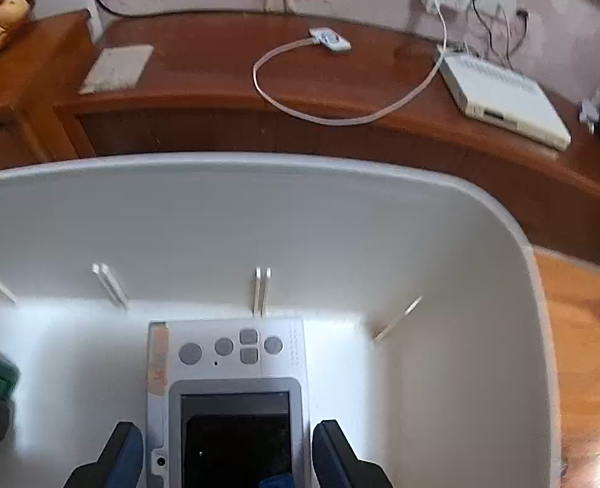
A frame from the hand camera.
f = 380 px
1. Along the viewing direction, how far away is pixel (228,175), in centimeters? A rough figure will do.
9cm
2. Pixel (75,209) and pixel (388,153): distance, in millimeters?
779mm
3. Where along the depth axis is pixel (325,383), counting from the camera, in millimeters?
148mm
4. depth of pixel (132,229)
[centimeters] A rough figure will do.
11cm
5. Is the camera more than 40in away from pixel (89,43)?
Nope
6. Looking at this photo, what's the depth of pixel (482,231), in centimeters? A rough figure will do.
10cm
